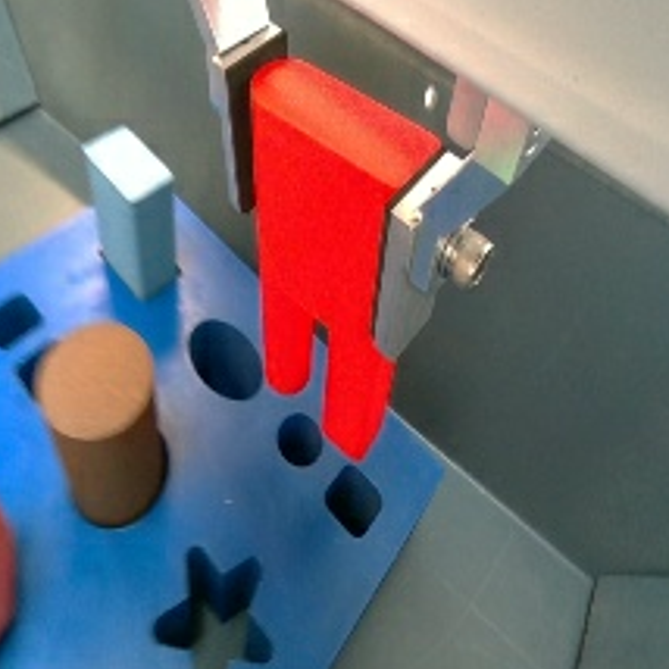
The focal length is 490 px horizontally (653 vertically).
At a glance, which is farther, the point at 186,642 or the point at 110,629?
the point at 186,642

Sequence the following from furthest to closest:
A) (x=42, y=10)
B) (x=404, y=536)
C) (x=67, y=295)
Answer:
(x=42, y=10)
(x=67, y=295)
(x=404, y=536)

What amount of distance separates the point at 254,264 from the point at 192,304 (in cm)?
9.1

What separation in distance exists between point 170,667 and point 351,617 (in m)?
0.071

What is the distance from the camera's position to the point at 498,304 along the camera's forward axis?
268mm

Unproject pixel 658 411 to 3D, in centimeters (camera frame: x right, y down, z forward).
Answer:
(15.6, 2.8, 24.5)

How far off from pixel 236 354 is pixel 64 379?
11.1cm

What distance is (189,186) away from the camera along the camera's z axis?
35.1cm

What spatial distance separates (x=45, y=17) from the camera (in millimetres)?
365

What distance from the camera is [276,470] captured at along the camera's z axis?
0.732 ft

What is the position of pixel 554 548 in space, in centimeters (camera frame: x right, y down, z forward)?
(12.7, 9.3, 28.8)

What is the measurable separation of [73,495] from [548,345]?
23.3 centimetres

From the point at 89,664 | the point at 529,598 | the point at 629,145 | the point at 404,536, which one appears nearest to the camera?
the point at 629,145

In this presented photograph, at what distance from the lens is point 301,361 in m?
0.194

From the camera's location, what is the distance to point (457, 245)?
11.3 centimetres

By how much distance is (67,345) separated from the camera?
0.175m

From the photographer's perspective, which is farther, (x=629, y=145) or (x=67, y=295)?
(x=67, y=295)

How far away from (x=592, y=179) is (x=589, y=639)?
0.572 ft

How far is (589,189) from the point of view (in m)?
0.234

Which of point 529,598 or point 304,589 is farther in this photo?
point 529,598

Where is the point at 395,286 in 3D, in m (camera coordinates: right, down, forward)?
(0.015, -0.009, 0.123)

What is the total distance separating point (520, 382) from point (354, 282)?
167 mm

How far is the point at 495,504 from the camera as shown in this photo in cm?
29.6
